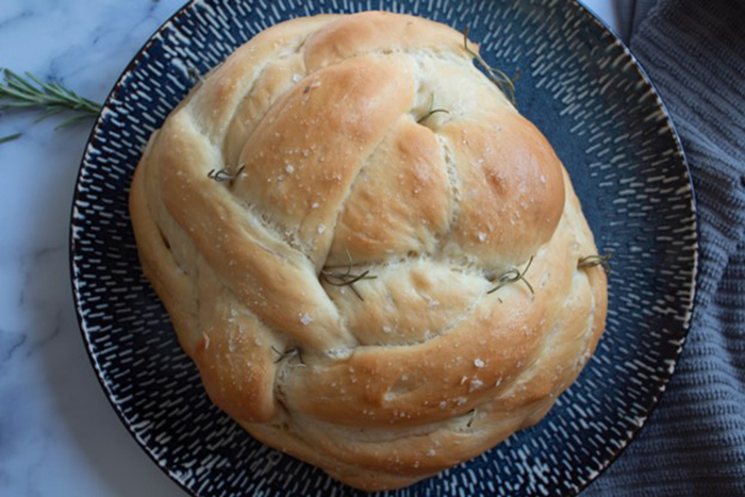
Q: 0.084m of clearance, enough for the round challah loaf at (368, 246)?
A) Yes
B) No
A: B)
Q: Estimate the distance that separates the round challah loaf at (368, 246) and the rosemary sprig at (493, 71).
A) 0.134m
B) 0.238m
A: A)
Q: Before I go further, how long is the rosemary sprig at (493, 71)?
A) 0.087m
B) 0.044m
C) 0.169m
A: B)
Q: Hey, which is nearer the camera, the rosemary sprig at (493, 71) or the round challah loaf at (368, 246)?
A) the rosemary sprig
B) the round challah loaf
A: B)
